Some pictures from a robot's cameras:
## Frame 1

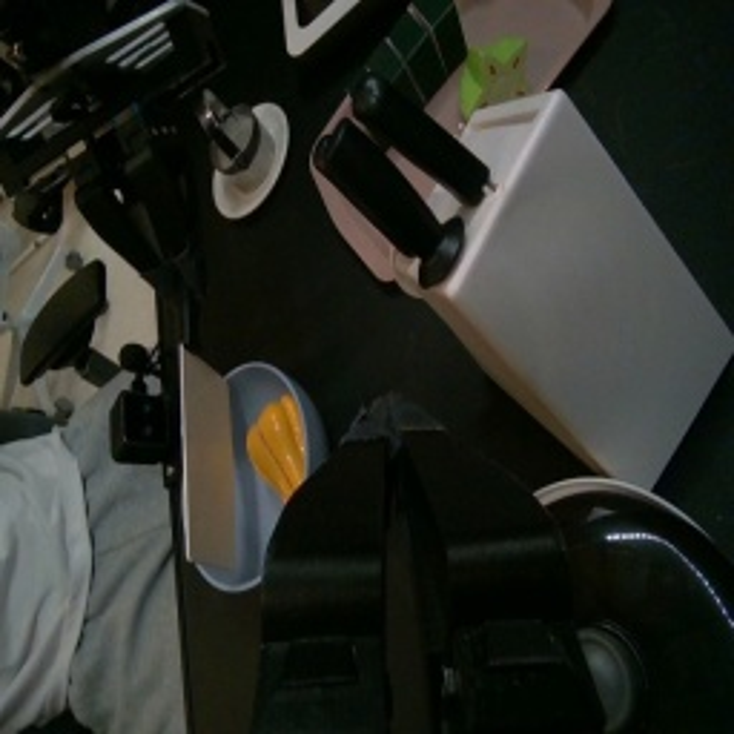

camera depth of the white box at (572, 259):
19.4cm
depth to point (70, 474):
66.1cm
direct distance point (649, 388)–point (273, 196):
35.7cm
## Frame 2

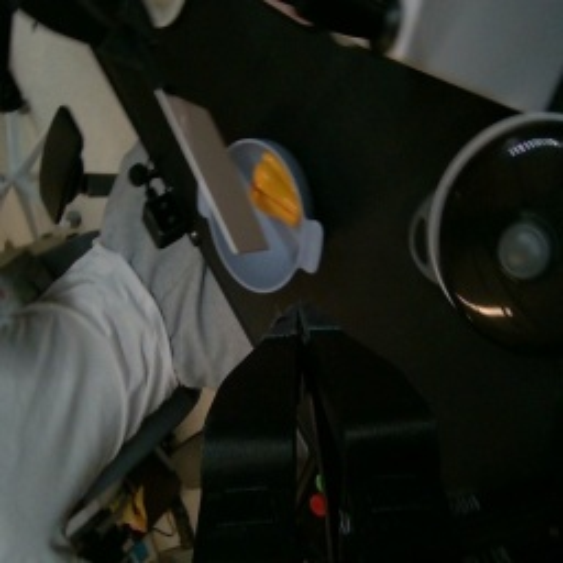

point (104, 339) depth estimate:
71.4cm
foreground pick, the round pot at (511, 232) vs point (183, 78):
The round pot at (511, 232)
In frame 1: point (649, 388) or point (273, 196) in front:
Point (649, 388)
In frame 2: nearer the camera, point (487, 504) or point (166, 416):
Point (487, 504)
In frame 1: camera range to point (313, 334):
37.9cm
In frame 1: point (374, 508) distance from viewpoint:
8.6cm
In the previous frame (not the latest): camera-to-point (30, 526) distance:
62.7cm
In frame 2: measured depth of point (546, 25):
21.6cm
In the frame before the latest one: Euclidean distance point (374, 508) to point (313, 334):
30.0cm
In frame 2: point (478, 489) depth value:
33.9cm
